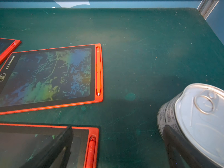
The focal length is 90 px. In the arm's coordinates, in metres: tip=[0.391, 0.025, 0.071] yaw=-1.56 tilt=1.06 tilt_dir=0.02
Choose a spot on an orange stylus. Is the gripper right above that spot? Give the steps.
Orange stylus: at (98, 69)
Spot straight below the gripper: (116, 137)
Offset right in the picture ≈ -0.041 m
Offset up in the picture ≈ 0.120 m
Picture right, in the arm's axes = (cos(yaw), sin(yaw)) = (cos(-1.56), sin(-1.56)) = (0.011, -1.000)
Picture up, in the arm's axes = (-sin(yaw), cos(yaw)) = (1.000, 0.011)
Move = offset right × picture right + offset up × picture up = -0.041 × (0.011, -1.000) + 0.120 × (1.000, 0.011) = (0.120, 0.042) m
Goal = tip + move = (0.391, 0.025) + (0.120, 0.042) = (0.511, 0.067) m
Distance to move = √(0.120² + 0.042²) = 0.127 m
Lined up (within 0.02 m)? 0.127 ≥ 0.02, so no
